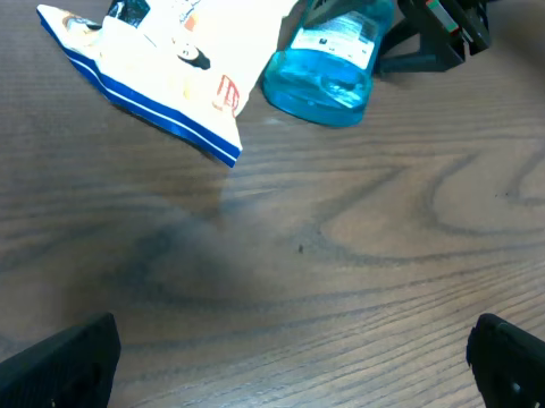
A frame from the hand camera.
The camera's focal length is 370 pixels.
Q1. Tell me if the tool tip is pointed at the blue mouthwash bottle @ (318, 81) with no more than 2 centimeters of miss.
A1. No

Q2. am i left of the snack bag @ (174, 54)
A2. No

Q3. How far ahead of your fingertips is the snack bag @ (174, 54), counting only the way the gripper faces? Reply in plain English.
A3. Around 15.1 centimeters forward.

